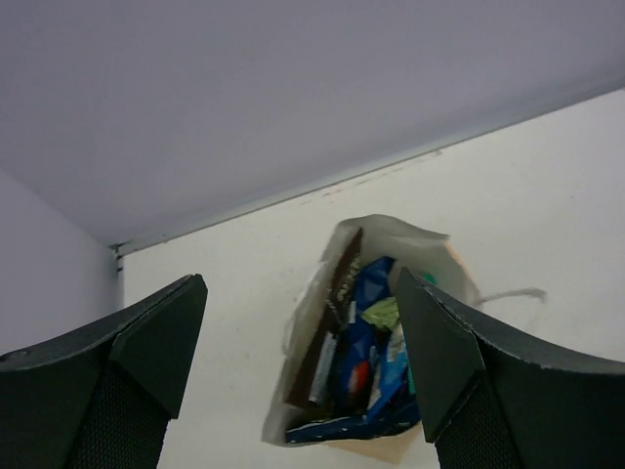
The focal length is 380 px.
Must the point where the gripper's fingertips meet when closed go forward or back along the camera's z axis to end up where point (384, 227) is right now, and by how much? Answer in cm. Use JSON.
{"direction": "forward", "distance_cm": 25.1}

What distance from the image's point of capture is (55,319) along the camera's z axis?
0.577 metres

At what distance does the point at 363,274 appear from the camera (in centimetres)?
44.2

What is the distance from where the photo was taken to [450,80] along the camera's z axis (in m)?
0.649

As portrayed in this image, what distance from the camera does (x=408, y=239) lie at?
1.321ft

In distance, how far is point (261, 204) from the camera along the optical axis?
759 mm

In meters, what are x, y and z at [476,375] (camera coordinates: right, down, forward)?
(0.033, 0.029, 0.079)

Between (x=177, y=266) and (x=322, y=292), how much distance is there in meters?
0.457

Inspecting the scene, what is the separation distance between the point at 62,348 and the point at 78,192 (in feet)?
2.243

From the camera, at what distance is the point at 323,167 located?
0.756 meters

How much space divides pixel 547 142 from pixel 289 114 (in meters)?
0.484

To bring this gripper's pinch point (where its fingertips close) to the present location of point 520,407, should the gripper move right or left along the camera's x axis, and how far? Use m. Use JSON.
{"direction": "right", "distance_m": 0.042}

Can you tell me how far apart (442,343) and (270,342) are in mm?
546

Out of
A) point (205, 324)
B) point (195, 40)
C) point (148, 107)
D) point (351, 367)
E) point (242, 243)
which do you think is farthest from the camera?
point (242, 243)

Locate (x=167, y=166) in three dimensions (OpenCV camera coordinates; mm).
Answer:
(-261, -122, 655)

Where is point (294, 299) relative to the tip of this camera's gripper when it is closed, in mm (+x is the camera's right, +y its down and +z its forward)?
(-33, 80, 497)

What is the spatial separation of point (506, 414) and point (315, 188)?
701 millimetres

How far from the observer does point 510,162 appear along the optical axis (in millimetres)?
700

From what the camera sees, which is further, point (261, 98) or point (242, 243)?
point (242, 243)

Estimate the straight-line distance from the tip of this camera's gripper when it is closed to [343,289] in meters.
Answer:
0.241

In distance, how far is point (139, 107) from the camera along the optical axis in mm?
548

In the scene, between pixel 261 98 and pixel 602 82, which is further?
pixel 602 82

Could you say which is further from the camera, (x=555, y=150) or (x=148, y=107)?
(x=555, y=150)

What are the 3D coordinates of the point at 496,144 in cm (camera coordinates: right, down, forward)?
(34.1, -17.9, 72.6)

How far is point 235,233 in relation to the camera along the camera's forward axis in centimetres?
73.5

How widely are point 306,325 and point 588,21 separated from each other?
684 mm

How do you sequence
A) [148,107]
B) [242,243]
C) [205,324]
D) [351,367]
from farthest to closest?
1. [242,243]
2. [205,324]
3. [148,107]
4. [351,367]
